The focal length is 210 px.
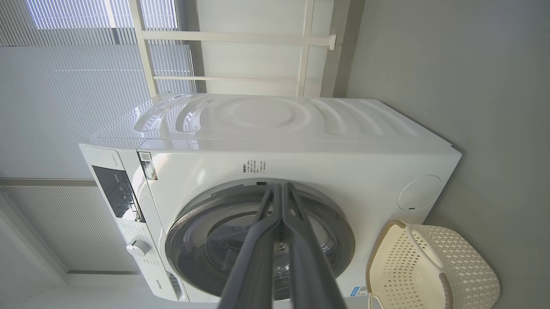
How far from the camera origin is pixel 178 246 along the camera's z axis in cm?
44.3

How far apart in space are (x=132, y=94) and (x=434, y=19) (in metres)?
1.51

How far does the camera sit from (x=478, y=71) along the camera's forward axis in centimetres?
38.2

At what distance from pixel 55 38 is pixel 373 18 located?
5.549 ft

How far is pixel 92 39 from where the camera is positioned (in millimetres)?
1139

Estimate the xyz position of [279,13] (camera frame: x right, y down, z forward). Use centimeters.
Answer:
(2.1, -67.8, 98.5)

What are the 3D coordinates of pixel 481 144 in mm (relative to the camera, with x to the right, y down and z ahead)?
(390, -20, 382)

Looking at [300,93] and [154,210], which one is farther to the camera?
[300,93]

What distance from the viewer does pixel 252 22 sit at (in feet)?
3.28

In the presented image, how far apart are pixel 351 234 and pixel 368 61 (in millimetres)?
698

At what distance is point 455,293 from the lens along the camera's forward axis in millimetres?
314

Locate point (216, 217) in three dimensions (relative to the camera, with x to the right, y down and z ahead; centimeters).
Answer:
(-12.2, 13.1, 43.8)

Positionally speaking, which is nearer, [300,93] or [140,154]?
[140,154]

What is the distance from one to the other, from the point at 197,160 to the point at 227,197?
0.09 metres

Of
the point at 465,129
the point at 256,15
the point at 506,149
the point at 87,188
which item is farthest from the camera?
the point at 87,188

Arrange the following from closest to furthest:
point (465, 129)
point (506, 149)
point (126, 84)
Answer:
1. point (506, 149)
2. point (465, 129)
3. point (126, 84)

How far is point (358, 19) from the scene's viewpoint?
34.79 inches

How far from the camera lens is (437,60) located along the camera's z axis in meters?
0.49

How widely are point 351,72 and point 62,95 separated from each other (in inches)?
69.52

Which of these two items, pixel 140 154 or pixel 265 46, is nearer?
pixel 140 154

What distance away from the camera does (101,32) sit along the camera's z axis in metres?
1.13

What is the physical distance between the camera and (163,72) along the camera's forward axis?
1.08 metres

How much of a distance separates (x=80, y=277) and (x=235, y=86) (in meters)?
2.90
